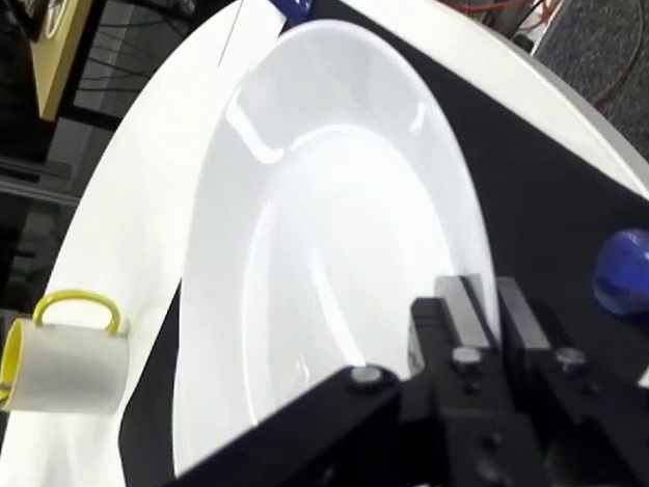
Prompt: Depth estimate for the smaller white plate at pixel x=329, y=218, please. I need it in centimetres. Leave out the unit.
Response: 24.9

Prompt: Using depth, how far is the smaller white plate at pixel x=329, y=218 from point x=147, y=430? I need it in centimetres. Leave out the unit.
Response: 40.8

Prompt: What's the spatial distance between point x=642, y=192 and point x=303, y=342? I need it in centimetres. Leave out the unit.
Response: 13.2

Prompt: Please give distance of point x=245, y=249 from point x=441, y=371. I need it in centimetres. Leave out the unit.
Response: 17.7

